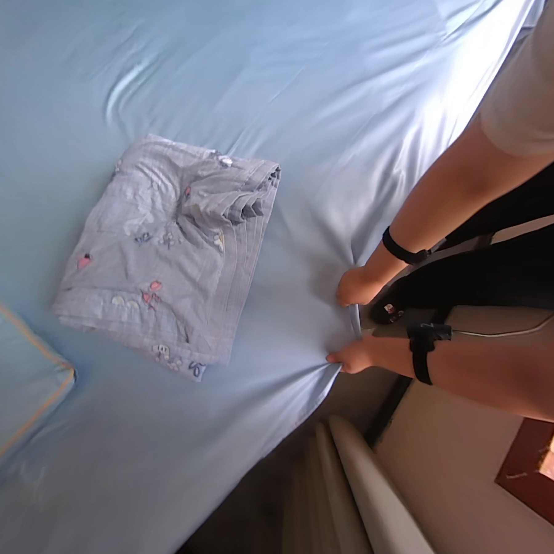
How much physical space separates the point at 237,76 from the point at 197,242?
0.567 metres

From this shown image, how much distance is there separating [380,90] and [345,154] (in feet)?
0.740

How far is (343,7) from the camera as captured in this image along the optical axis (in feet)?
2.443

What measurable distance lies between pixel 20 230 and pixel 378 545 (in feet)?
3.857

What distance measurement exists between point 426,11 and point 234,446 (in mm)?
1257

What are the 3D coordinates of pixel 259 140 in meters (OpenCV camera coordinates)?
(-0.048, -0.379, 0.644)

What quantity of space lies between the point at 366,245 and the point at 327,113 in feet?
1.325

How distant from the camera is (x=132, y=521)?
0.447 m

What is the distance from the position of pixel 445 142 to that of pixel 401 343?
59.3 centimetres

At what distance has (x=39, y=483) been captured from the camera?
0.469 m

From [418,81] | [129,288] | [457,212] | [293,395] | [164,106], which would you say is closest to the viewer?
[457,212]

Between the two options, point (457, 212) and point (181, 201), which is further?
point (181, 201)

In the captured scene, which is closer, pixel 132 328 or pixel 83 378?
pixel 132 328

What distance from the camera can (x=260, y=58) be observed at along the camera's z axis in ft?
2.326

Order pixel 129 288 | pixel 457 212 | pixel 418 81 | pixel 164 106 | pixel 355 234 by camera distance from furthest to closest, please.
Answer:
pixel 164 106 → pixel 418 81 → pixel 355 234 → pixel 129 288 → pixel 457 212

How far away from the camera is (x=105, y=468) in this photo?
1.543 ft

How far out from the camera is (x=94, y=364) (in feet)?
1.746

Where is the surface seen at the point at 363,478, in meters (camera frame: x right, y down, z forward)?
(0.186, 0.434, 0.501)

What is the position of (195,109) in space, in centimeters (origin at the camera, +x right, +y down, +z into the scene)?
(-24.7, -51.0, 70.9)

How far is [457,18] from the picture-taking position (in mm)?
659

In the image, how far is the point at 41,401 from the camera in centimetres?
47.2

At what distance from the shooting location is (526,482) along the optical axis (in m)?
0.377

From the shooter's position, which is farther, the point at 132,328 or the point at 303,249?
the point at 303,249
